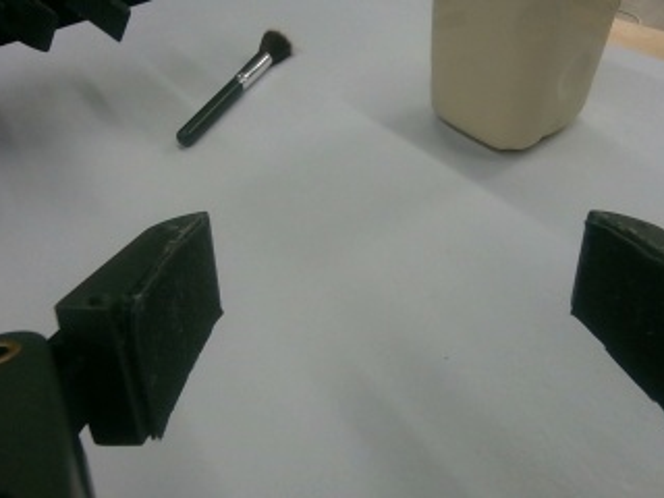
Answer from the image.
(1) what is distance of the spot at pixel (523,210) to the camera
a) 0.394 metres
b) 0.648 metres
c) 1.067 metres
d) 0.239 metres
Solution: d
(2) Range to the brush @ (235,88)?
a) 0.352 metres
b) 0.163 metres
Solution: a
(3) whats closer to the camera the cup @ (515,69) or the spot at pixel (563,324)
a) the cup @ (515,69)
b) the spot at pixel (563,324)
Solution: b
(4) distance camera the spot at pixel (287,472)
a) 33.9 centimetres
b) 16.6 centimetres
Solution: b
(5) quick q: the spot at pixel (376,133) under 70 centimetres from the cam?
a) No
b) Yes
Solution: b
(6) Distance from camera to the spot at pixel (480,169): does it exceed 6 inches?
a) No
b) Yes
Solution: b
